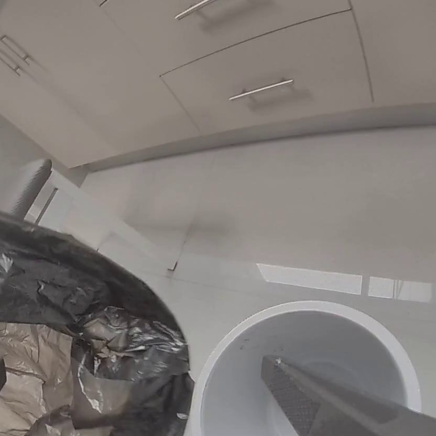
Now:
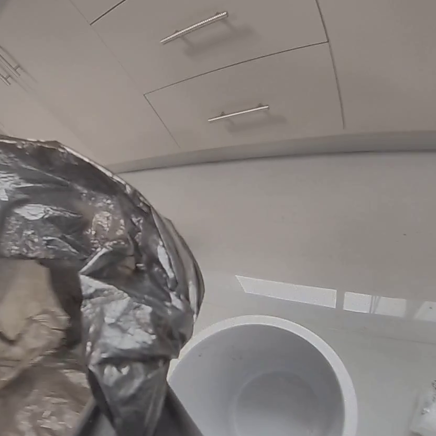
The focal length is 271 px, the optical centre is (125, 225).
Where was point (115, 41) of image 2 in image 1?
[127, 21]
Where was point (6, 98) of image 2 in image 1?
[16, 91]
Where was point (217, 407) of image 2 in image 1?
[254, 402]
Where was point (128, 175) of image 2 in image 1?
[146, 164]
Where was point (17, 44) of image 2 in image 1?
[25, 34]
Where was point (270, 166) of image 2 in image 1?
[295, 146]
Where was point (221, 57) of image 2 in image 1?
[240, 31]
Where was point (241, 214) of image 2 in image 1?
[268, 196]
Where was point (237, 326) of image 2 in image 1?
[281, 312]
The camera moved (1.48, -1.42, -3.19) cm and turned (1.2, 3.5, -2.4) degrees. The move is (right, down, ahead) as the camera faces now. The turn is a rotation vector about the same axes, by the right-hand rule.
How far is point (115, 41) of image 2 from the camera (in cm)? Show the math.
Same point in image 1: (127, 21)
Lens distortion: too large to triangulate
Estimated depth ≈ 55.8 cm
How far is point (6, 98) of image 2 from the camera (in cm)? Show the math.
Same point in image 1: (16, 91)
Lens distortion: too large to triangulate
Estimated depth ≈ 92.7 cm
